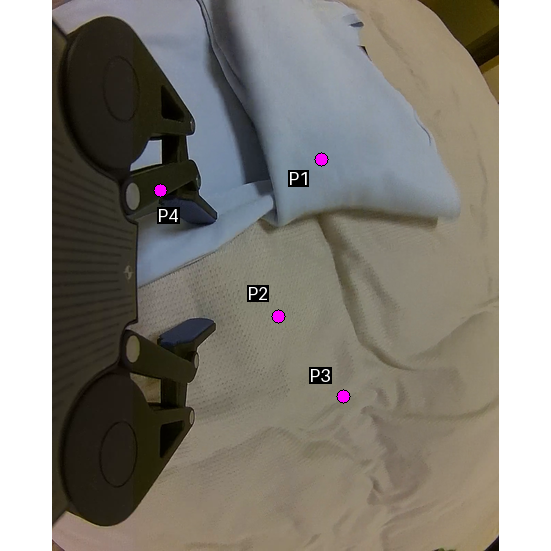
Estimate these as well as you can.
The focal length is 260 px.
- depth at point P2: 0.155 m
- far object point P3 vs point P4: Point P3
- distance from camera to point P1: 0.150 m
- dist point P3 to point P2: 0.081 m
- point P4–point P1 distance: 0.116 m
